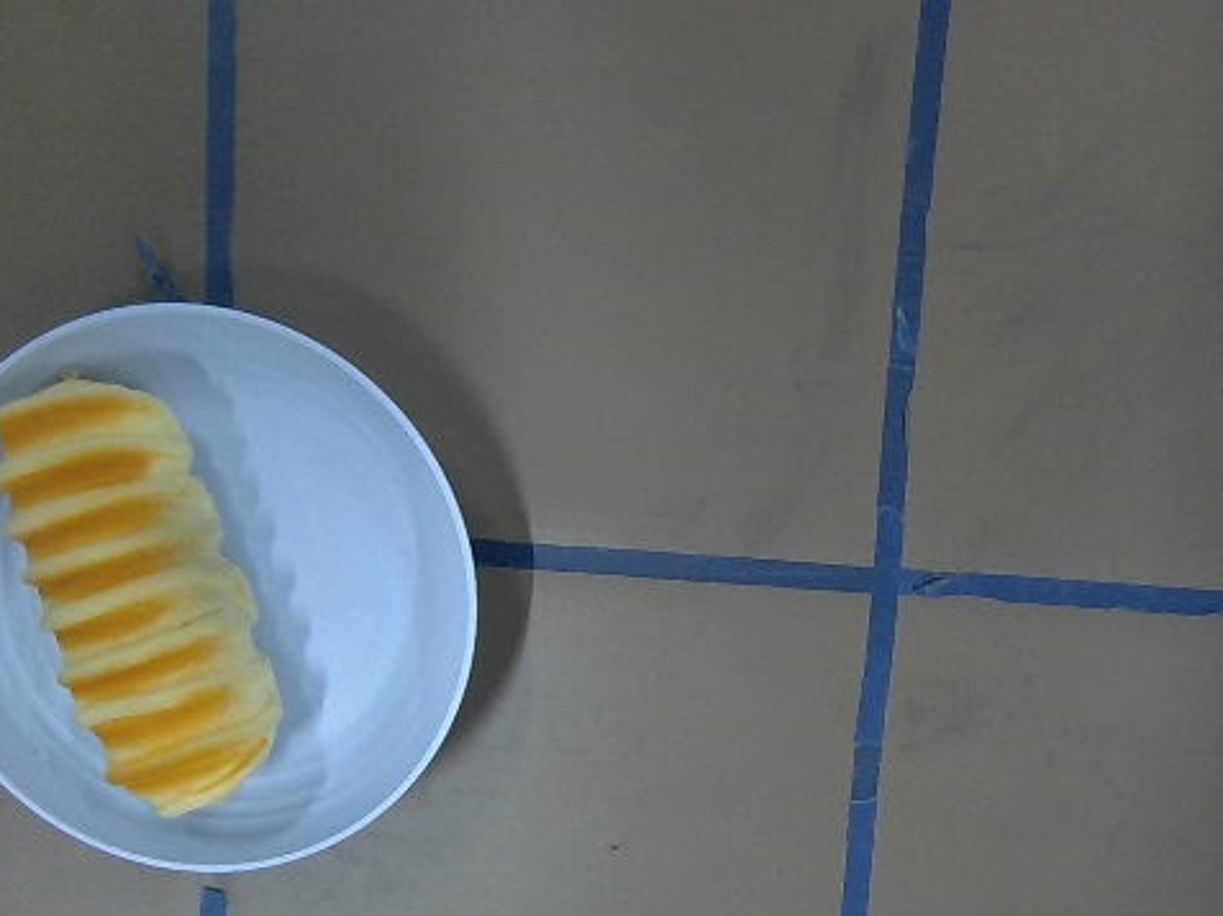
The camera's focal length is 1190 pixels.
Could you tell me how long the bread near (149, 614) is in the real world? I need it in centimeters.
around 15.2 cm

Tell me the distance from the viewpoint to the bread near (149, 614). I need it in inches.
around 15.8 in

